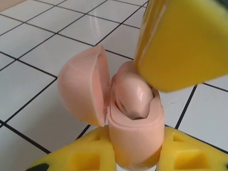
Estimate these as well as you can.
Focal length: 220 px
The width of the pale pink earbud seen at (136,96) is 1.3 centimetres.
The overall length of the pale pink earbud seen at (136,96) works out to 1.9 centimetres.
